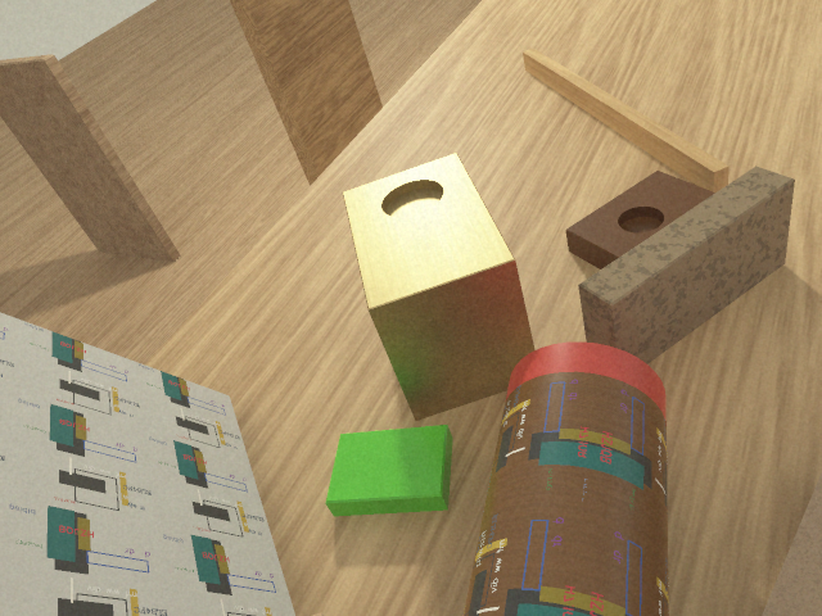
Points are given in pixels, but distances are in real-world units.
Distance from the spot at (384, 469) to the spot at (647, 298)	13.6 cm
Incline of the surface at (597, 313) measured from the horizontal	90 degrees
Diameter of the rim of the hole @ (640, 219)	2.4 cm
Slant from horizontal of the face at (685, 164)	90 degrees
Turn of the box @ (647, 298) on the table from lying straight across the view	32 degrees
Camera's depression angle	40 degrees
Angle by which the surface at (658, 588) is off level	68 degrees
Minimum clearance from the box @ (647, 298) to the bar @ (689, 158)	5.2 cm
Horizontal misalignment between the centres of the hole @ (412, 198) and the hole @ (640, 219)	11.5 cm
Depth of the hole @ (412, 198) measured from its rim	0.5 cm
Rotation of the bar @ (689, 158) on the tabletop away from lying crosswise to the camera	72 degrees
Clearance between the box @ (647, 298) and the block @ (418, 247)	2.4 cm
